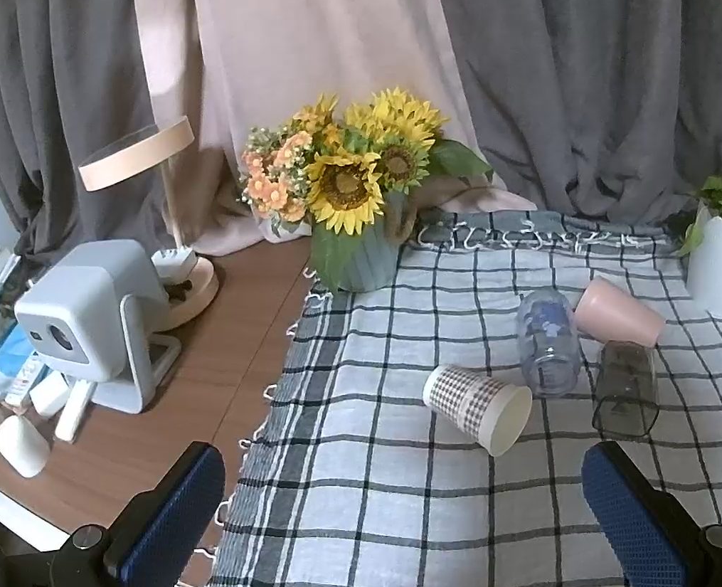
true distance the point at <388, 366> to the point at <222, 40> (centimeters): 44.5
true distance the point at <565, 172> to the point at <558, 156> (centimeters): 2.3
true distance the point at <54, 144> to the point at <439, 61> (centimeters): 56.8
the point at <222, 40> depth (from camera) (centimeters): 46.9
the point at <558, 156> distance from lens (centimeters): 45.3
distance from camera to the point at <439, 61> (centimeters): 43.3
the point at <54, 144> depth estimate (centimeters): 52.5
